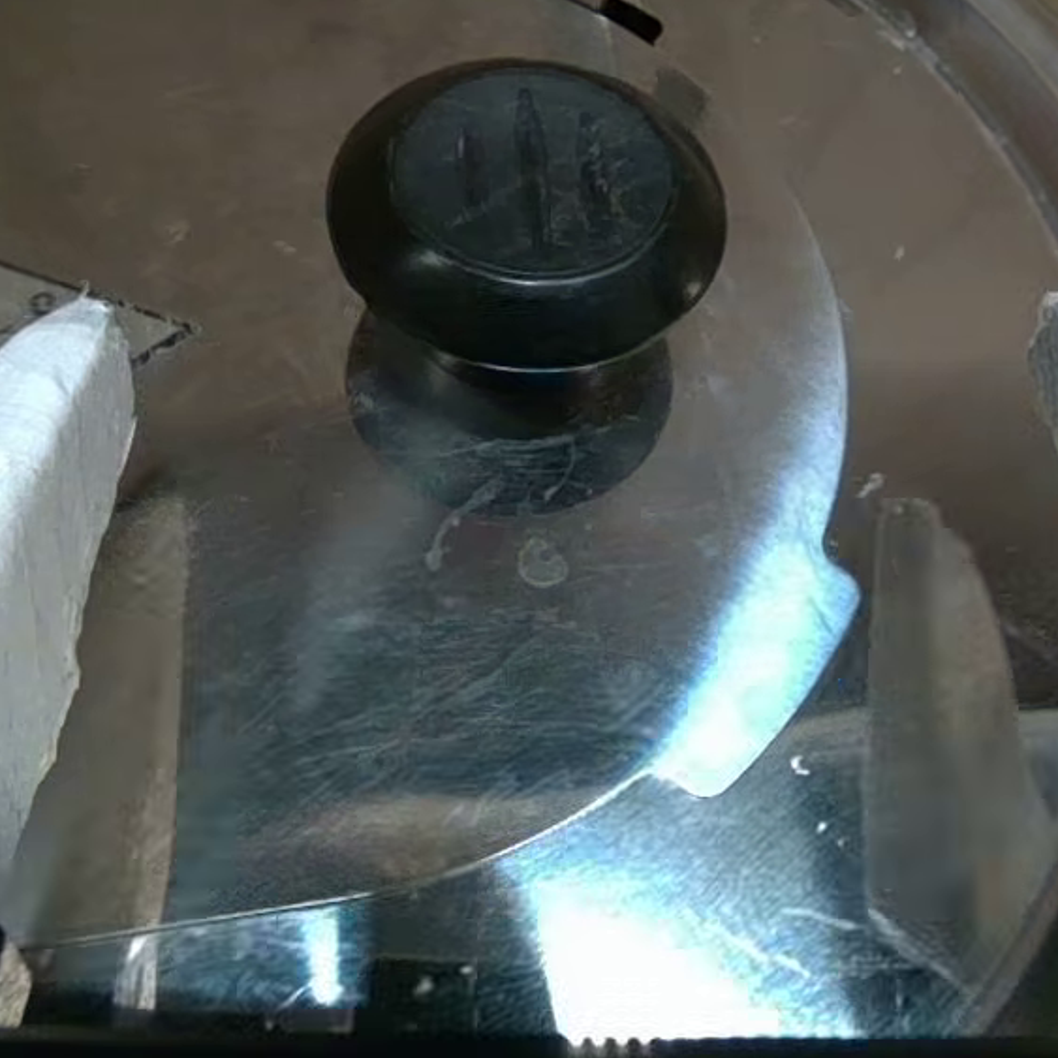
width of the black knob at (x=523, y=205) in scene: 4.3 cm
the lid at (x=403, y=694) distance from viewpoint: 12.7 cm
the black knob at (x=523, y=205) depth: 12.8 cm
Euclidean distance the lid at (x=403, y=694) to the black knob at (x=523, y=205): 5.2 cm
